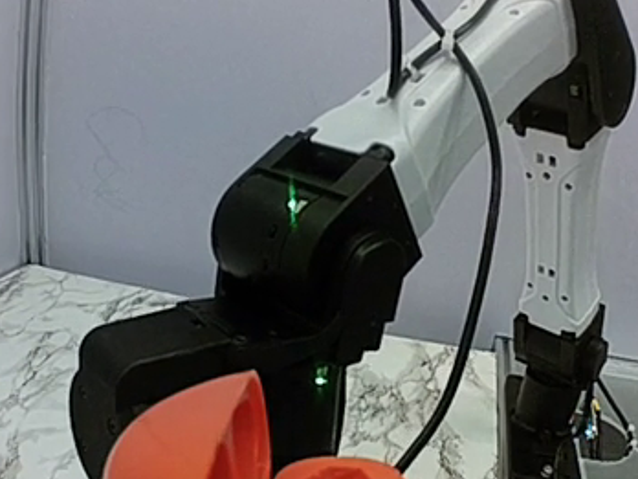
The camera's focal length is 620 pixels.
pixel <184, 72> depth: 81.9cm
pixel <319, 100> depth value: 78.1cm
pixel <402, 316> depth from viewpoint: 83.2cm
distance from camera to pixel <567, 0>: 33.0cm
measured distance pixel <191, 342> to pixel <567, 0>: 28.4cm
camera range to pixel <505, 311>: 79.4cm
